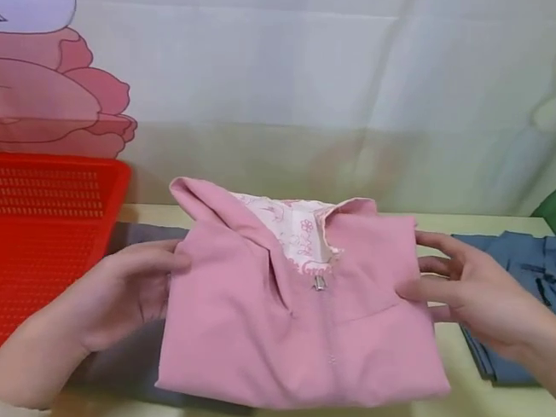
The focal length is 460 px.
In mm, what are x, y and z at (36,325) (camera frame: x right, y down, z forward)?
(-180, 97, 340)

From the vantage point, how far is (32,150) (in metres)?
0.596

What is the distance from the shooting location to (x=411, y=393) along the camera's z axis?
1.221 ft

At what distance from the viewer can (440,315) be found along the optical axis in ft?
1.378

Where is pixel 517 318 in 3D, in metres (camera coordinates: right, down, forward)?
(0.179, 0.092, 0.342)

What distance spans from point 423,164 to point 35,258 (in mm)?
544

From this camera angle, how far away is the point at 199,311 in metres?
0.357

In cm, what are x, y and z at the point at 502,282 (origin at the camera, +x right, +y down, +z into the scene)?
(18.0, 6.6, 36.7)

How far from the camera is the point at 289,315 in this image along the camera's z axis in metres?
0.382

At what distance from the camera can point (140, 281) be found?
398mm

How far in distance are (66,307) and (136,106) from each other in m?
0.312

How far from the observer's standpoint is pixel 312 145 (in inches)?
24.45

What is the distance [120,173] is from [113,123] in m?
0.069

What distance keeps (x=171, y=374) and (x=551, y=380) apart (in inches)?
11.13

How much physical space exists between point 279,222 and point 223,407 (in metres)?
0.225

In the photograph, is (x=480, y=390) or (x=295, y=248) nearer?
(x=295, y=248)

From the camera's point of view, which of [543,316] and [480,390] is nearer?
[543,316]

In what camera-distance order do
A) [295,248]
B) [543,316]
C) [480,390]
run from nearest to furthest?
[543,316]
[295,248]
[480,390]

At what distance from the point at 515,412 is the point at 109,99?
612 mm

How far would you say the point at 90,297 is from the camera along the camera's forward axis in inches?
13.36

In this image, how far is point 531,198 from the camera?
2.413 ft

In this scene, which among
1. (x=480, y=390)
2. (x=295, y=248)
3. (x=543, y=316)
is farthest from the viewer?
(x=480, y=390)
